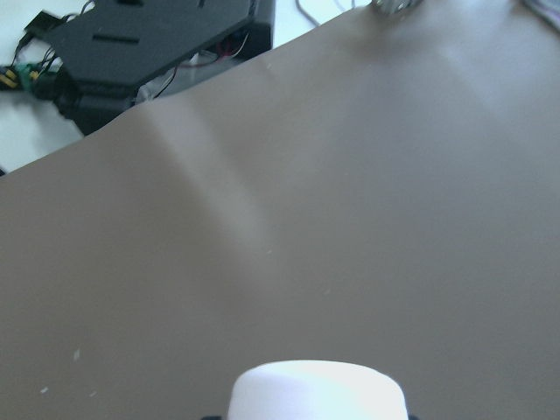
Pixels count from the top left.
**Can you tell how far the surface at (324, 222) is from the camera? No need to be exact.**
I'd estimate 402 mm.

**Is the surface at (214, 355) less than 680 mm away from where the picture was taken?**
yes

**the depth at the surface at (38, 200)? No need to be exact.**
Roughly 401 mm from the viewpoint.

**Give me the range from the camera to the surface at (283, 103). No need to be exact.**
Roughly 444 mm.

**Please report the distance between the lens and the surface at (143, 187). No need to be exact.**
That's 408 mm.

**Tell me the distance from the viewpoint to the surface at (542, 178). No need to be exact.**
About 425 mm from the camera.

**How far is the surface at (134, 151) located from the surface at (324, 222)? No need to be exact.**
It's about 208 mm.

